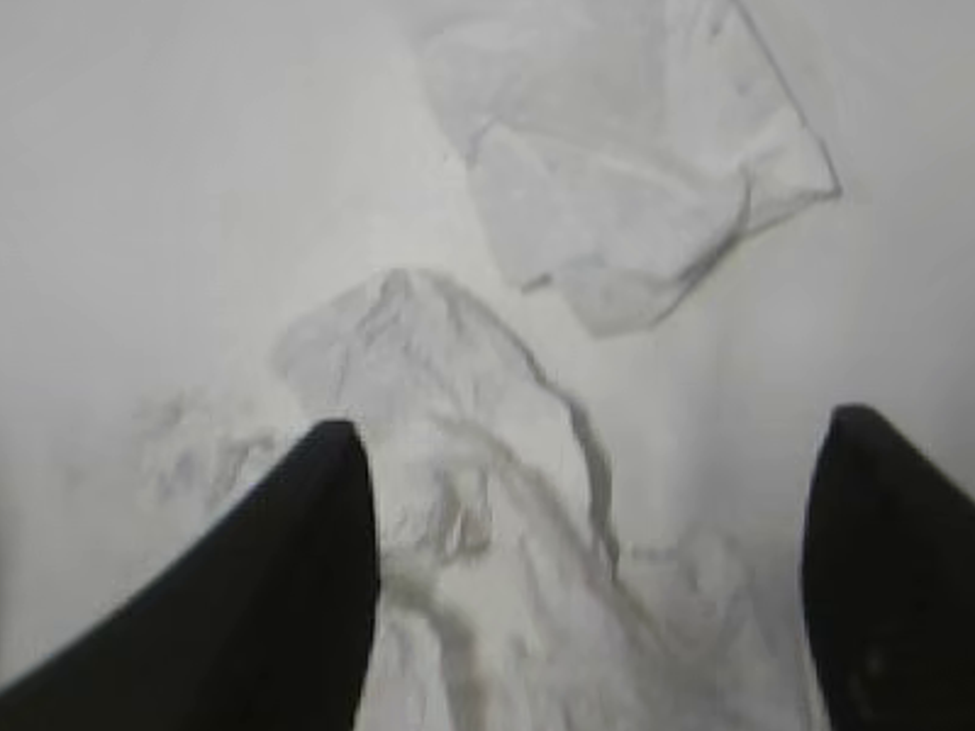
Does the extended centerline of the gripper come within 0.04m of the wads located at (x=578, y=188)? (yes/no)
yes
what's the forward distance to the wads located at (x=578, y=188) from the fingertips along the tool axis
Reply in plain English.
For the fingertips to be even with the wads located at (x=578, y=188), the arm must advance 142mm.
